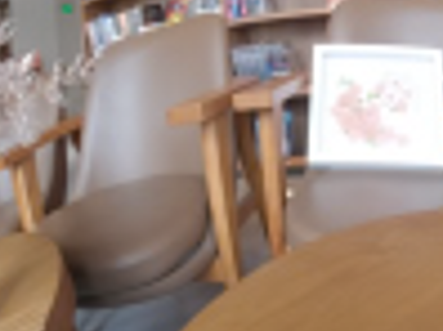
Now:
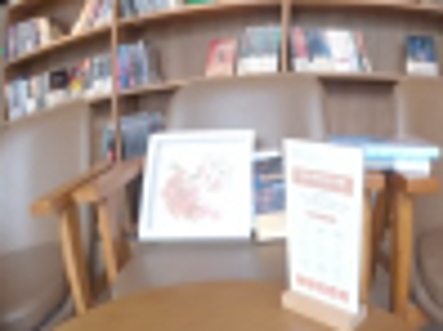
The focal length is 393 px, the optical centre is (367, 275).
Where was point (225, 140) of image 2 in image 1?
[409, 58]
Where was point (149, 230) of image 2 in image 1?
[320, 153]
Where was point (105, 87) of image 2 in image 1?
[212, 18]
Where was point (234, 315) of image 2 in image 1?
out of view
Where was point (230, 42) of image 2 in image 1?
out of view
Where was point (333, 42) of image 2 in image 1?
out of view
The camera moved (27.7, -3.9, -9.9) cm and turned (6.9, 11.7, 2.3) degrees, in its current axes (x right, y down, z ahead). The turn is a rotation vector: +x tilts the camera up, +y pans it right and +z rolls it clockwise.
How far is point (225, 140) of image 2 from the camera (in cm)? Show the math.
Match in image 1: (409, 58)
Lens distortion: too large to triangulate
Depth ≈ 92.2 cm
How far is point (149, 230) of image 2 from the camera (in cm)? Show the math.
Match in image 1: (320, 153)
Lens distortion: too large to triangulate
Depth ≈ 86.3 cm
